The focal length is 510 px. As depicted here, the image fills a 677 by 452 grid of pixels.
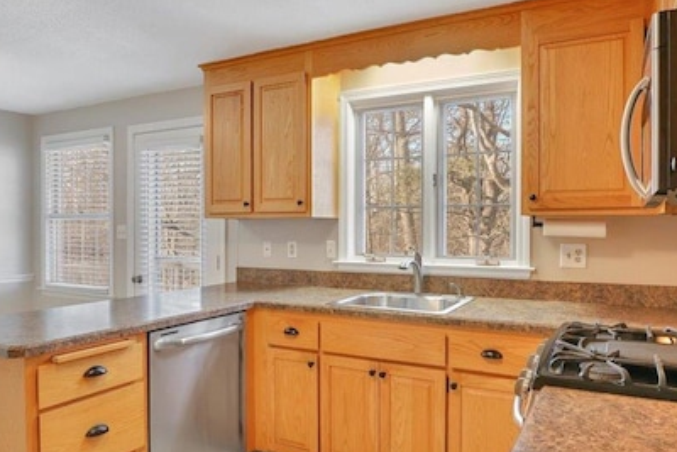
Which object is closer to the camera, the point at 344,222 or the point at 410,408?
the point at 410,408

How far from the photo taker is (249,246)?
3507mm

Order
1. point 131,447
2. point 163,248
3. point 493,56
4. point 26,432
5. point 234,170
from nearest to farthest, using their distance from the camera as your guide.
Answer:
1. point 26,432
2. point 131,447
3. point 493,56
4. point 234,170
5. point 163,248

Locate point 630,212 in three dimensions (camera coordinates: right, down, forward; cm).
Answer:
(123, -6, 204)

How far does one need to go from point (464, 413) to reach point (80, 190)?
12.8ft

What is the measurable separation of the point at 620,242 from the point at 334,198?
1.59 meters

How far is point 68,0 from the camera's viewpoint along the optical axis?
2.45 metres

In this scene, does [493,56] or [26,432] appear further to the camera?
[493,56]

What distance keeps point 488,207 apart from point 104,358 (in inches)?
78.7

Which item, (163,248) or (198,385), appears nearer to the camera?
(198,385)

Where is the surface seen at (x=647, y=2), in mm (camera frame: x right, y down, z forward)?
(1283, -925, 2038)

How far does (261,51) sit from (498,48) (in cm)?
138

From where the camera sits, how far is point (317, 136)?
9.64 feet

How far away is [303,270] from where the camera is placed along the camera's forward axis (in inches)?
129

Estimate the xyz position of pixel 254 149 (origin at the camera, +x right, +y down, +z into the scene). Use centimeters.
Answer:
(-49, -45, 306)

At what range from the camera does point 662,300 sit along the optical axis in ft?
7.26

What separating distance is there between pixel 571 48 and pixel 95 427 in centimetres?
245

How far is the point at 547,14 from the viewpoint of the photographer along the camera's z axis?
2.21m

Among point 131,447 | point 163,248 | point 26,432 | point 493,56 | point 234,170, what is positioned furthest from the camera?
point 163,248

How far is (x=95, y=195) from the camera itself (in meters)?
4.49

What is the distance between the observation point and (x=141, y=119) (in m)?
4.15

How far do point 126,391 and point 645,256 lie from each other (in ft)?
7.68

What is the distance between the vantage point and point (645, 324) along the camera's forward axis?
1859 millimetres
